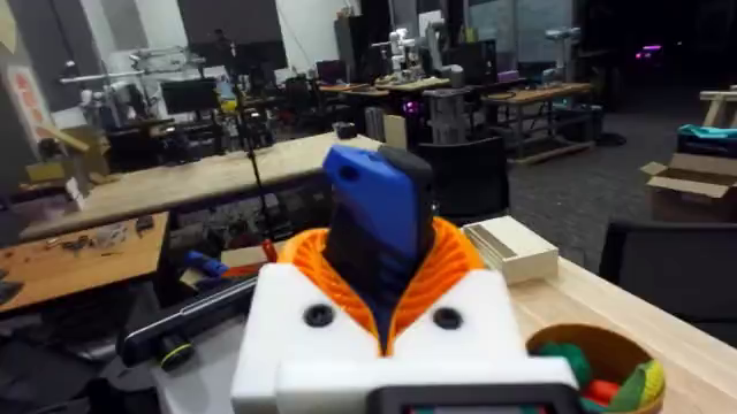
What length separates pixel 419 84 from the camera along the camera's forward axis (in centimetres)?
424.4

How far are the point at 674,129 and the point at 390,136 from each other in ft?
10.456

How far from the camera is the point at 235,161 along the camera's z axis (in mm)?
2533

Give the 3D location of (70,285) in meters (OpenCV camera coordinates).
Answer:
(-0.880, 0.247, 1.220)

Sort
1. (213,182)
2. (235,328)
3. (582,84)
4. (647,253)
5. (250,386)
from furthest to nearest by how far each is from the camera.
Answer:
(582,84) → (213,182) → (647,253) → (235,328) → (250,386)

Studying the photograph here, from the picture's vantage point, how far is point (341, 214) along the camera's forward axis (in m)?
0.169

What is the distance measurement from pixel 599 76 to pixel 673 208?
2.981 metres

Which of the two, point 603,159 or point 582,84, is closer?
point 603,159

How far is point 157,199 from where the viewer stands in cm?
198.7

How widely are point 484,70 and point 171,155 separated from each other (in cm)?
313.4

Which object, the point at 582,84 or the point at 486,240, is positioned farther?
the point at 582,84

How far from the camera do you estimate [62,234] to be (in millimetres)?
1780

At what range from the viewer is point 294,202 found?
2.279 metres

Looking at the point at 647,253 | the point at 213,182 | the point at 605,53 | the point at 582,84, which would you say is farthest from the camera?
the point at 605,53

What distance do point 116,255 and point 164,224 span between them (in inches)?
10.88

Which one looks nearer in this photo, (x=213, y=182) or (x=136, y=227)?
(x=136, y=227)

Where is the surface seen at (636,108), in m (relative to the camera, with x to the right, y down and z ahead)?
(3.366, -1.187, 5.389)

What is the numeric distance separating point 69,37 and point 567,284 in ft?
16.801

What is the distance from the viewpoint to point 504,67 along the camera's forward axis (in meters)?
5.128

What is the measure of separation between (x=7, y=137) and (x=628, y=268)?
299.1 centimetres

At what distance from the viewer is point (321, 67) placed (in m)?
5.657

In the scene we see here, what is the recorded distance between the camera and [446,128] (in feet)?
13.051

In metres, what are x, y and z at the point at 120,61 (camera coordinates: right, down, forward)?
(-2.891, -1.596, 4.796)
